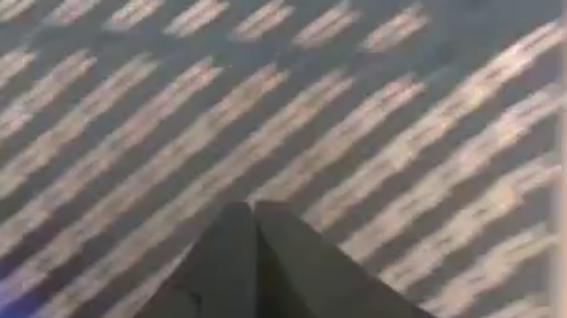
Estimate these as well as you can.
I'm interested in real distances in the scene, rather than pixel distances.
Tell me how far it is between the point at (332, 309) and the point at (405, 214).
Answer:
6.3 inches
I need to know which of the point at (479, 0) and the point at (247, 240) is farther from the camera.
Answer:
The point at (479, 0)
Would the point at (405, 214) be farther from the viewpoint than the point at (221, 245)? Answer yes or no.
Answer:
Yes
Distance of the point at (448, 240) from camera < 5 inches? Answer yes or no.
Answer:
No
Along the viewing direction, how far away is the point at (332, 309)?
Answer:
2.8 inches
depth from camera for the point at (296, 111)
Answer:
8.9 inches
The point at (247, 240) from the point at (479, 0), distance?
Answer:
6.7 inches
